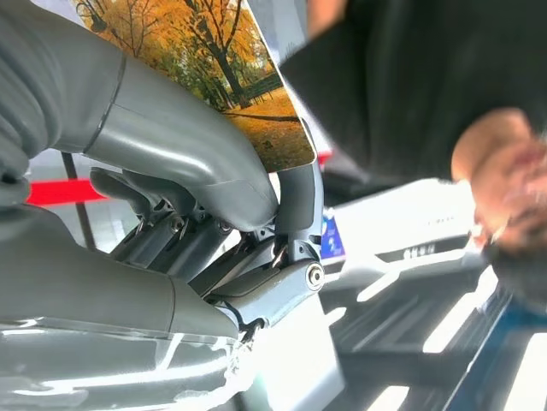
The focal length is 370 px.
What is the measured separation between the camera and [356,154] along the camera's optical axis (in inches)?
28.28

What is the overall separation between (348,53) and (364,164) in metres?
0.21

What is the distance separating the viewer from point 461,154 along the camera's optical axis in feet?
2.01

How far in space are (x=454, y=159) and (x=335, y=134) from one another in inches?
8.76

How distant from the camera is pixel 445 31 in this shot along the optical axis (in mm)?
607

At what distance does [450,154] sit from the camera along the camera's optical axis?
650 millimetres

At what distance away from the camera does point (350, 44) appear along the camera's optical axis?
0.67m

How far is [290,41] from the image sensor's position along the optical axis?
4.105 ft

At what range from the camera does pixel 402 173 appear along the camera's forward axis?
69.1 cm

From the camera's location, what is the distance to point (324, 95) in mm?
697

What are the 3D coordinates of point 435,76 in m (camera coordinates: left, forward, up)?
(-0.280, 0.626, 0.223)

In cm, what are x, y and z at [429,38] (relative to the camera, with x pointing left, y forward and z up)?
(-26.6, 61.8, 28.4)

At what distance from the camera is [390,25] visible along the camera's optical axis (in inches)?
24.56

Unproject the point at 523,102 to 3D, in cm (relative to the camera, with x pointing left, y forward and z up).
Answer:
(-42.4, 60.6, 17.5)

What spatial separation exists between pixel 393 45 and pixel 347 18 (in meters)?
0.10
